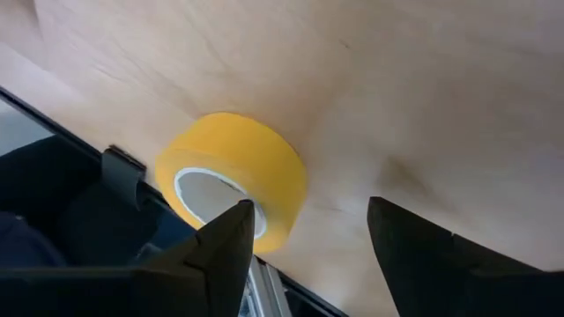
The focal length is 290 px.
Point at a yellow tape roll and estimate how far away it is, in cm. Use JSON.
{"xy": [227, 162], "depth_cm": 10.2}
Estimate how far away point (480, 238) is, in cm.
11.0
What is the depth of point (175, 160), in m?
0.11
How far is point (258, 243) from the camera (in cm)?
12.8
